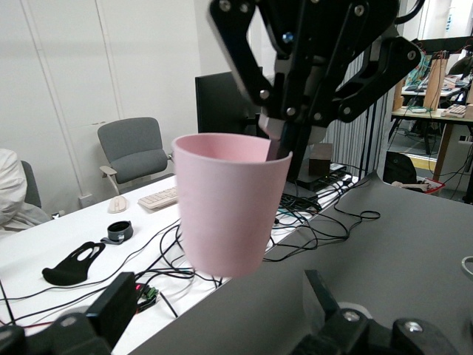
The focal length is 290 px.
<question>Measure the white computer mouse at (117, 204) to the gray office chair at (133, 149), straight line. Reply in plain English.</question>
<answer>43.1 in or so.</answer>
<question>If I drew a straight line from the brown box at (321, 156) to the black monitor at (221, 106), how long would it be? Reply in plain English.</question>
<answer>Estimated: 20.9 in.</answer>
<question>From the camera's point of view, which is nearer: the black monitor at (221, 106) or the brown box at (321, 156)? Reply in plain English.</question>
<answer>The black monitor.</answer>
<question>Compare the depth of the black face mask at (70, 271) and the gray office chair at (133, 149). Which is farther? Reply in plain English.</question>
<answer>The gray office chair is deeper.</answer>
